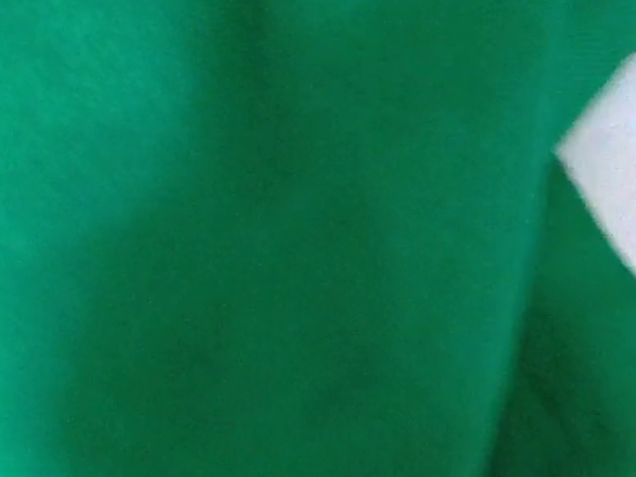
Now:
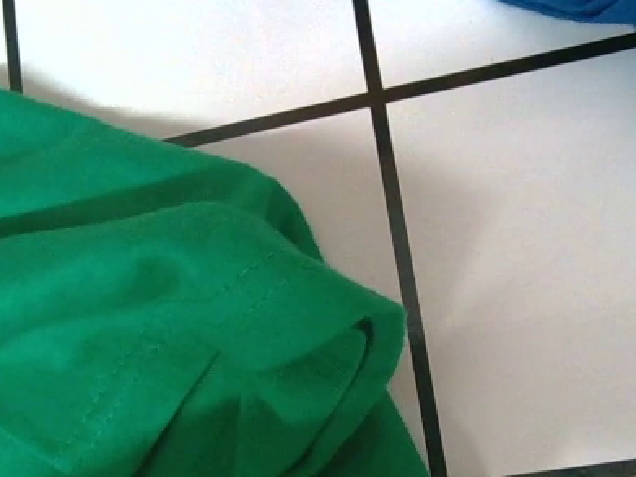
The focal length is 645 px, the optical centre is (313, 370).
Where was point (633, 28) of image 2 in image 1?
out of view
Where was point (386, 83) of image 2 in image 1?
out of view
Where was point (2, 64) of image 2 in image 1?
out of view
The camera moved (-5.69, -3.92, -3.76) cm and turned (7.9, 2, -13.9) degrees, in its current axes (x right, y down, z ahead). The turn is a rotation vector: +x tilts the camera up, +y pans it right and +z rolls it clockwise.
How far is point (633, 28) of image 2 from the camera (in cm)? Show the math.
Match in image 1: out of view, so can't triangulate
Estimated depth ≈ 15.3 cm
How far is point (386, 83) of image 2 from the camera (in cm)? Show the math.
Match in image 1: out of view, so can't triangulate
Estimated depth ≈ 16.3 cm
